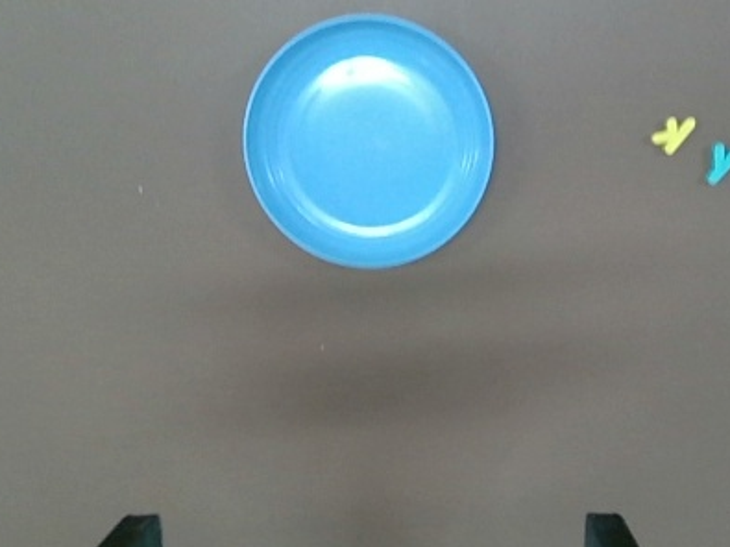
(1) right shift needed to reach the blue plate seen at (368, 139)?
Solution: No.
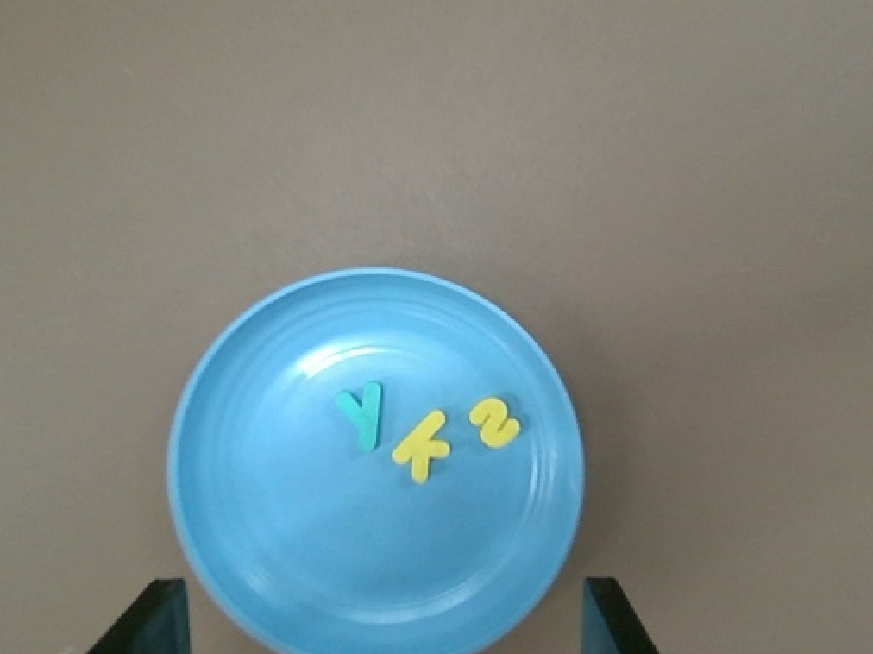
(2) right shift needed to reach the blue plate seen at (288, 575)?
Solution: No.
